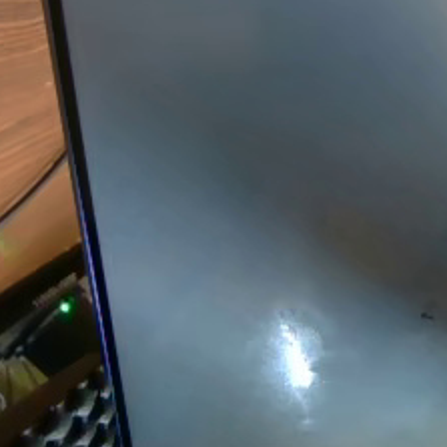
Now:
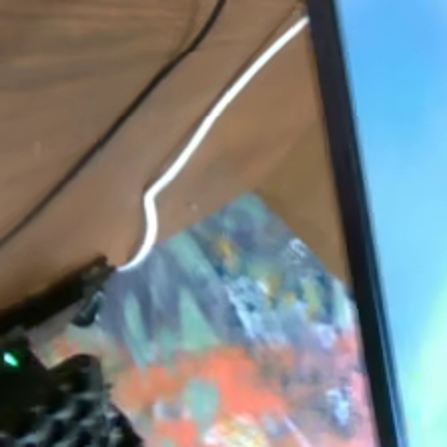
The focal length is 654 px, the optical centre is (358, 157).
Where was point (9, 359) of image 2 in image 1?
[64, 308]
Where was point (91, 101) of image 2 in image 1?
hidden
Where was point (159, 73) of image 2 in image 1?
out of view
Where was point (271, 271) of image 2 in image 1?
hidden
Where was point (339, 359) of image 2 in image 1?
hidden
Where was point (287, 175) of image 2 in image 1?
hidden
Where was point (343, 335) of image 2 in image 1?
hidden
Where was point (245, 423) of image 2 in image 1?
hidden
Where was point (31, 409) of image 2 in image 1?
on the gripper
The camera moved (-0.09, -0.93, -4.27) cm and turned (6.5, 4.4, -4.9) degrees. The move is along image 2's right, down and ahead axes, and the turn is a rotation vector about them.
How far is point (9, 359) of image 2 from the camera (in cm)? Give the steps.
Same point in image 1: (64, 308)
Lens distortion: too large to triangulate
Depth ~ 50.9 cm
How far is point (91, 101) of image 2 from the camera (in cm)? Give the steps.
Same point in image 1: hidden, so can't triangulate
Depth ~ 37.7 cm
